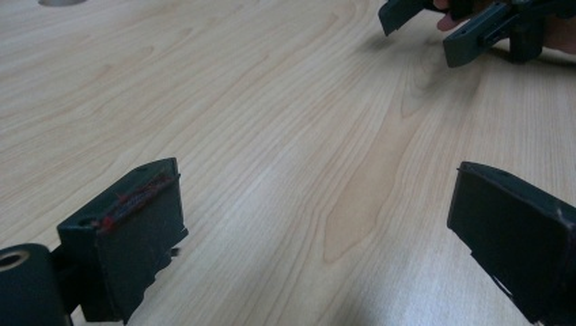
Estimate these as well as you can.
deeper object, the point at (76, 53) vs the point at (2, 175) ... The point at (76, 53).
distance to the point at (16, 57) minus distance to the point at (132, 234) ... 17.4 cm.
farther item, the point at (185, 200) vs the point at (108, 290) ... The point at (185, 200).
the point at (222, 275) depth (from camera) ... 12.6 cm.
